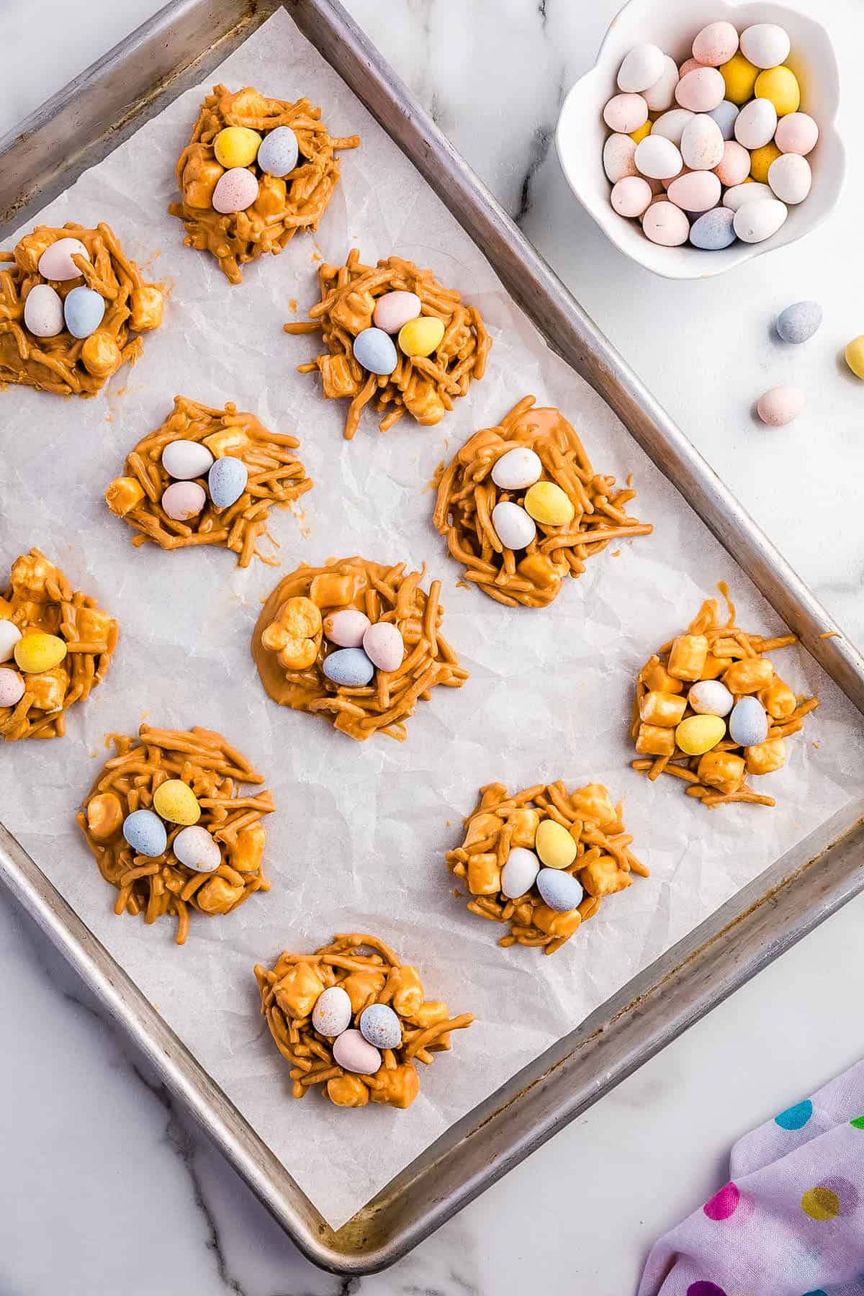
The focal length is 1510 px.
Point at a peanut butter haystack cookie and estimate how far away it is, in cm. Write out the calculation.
Position in the image: (354, 1020)
Edges: (255, 971), (432, 1059)
Apparent size = sqrt((432 - 255)^2 + (1059 - 971)^2) = 198 px
Real size ≈ 8.6 cm
Distance from the camera = focal length * real size / apparent size = 1510 * 8.6 / 198 = 65.6 cm
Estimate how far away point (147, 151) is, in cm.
68.7
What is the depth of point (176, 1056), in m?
0.667
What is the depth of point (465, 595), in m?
0.684
